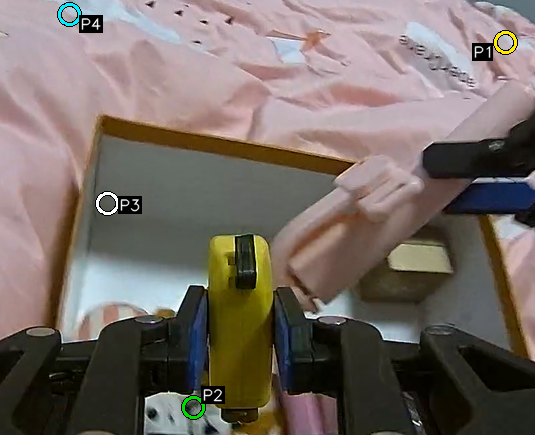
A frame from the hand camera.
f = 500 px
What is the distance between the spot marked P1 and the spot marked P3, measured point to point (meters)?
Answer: About 0.861 metres.
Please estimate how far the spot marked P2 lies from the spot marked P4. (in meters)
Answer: Roughly 0.372 metres in a straight line.
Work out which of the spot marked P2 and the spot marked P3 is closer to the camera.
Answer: I'd say the spot marked P2.
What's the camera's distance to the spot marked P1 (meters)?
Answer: Approximately 0.880 metres.
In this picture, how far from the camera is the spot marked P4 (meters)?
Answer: 0.427 metres from the camera.
